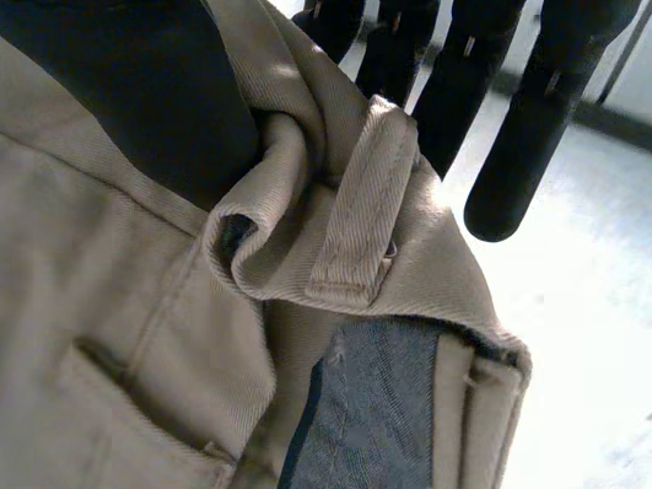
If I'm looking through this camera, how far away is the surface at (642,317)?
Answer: 750 mm.
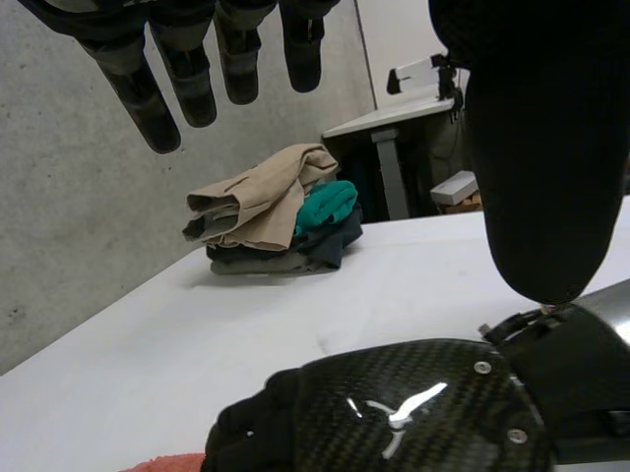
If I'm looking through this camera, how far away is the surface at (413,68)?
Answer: 1877 mm.
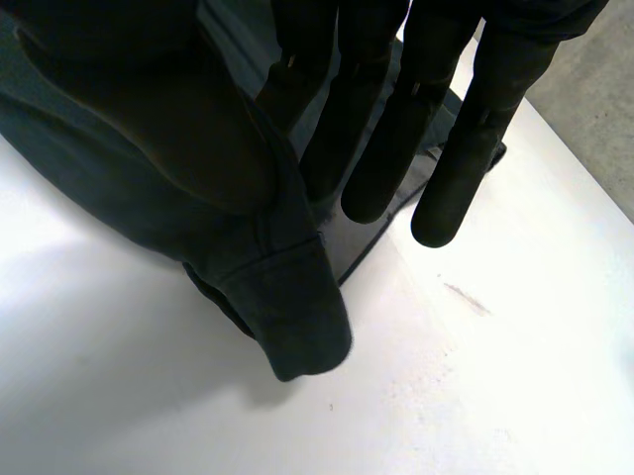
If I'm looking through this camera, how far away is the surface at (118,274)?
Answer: 153 mm.
